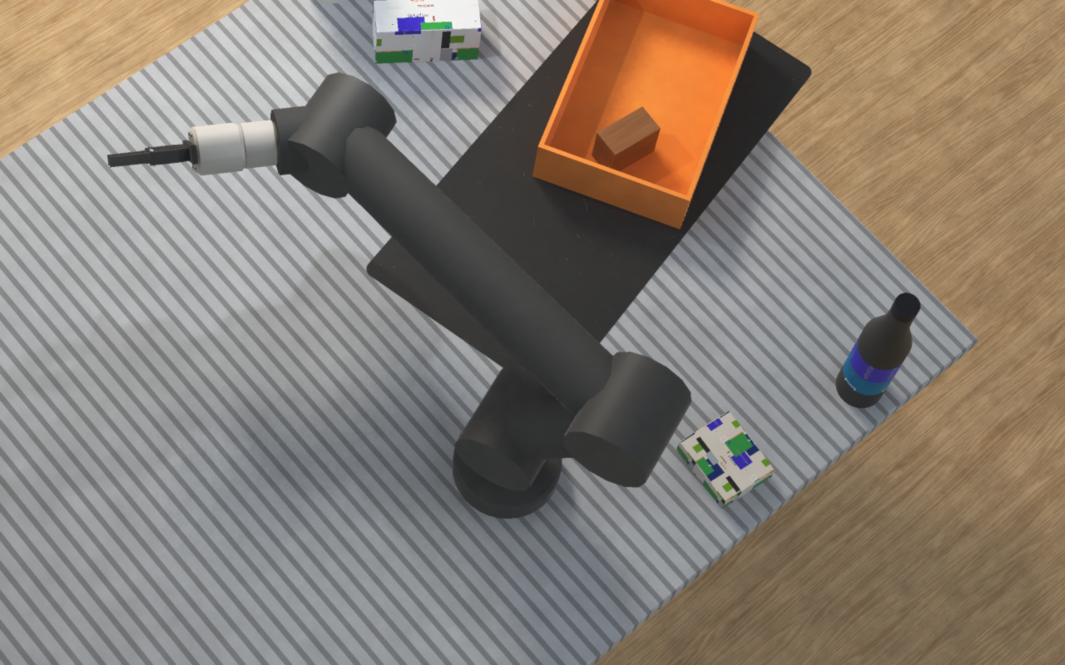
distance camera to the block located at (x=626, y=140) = 8.5 feet
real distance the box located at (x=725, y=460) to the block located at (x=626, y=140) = 1.4 feet
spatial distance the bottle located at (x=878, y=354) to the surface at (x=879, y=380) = 0.2 feet
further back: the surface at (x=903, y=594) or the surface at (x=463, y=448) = the surface at (x=903, y=594)
